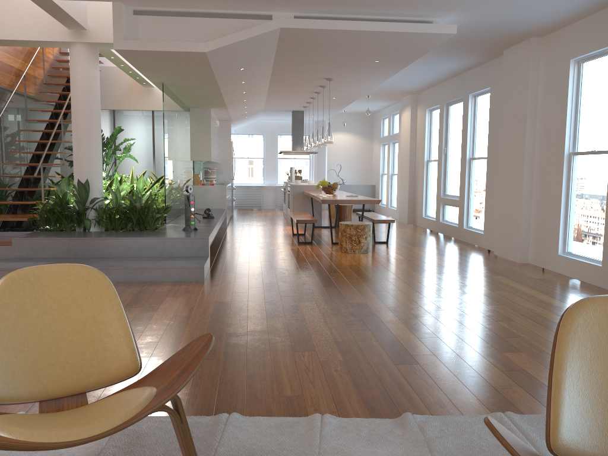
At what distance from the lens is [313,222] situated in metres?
7.90

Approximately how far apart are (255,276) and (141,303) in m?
1.43

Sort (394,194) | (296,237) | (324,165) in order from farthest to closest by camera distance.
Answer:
(324,165), (394,194), (296,237)

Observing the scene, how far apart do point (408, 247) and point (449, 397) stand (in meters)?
5.27

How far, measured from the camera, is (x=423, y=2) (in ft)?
16.3

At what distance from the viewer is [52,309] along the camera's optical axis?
6.70ft

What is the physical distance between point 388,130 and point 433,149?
10.2 ft

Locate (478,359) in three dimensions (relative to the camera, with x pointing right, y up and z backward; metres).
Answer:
(1.05, -0.79, -3.17)

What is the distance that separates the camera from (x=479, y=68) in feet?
26.1

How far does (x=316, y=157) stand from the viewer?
15.2 m

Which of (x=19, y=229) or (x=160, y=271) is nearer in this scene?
(x=160, y=271)

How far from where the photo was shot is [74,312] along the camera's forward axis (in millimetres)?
2069

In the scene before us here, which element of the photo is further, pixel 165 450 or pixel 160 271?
pixel 160 271

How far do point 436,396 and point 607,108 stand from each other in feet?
13.4

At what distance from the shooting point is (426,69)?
8.26 metres

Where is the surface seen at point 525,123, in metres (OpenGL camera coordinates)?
(2.68, 1.26, -6.36)

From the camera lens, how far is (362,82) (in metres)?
8.39

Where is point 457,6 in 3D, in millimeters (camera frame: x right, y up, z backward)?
(1484, 2139, -5092)

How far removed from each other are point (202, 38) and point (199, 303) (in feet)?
8.79

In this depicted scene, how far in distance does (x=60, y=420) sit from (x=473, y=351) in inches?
97.1

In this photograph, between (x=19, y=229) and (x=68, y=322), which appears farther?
(x=19, y=229)

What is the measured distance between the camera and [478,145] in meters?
8.26

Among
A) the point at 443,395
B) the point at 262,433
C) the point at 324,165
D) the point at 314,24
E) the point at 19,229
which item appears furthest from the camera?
the point at 324,165
